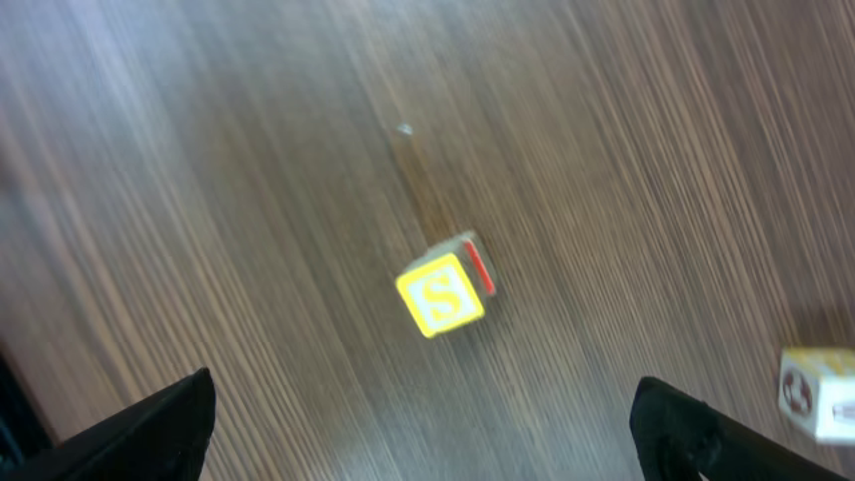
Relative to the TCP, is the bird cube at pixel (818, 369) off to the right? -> yes
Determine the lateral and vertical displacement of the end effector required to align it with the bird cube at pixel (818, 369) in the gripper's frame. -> 0.183 metres right, then 0.067 metres down
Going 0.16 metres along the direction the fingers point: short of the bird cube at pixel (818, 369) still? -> no
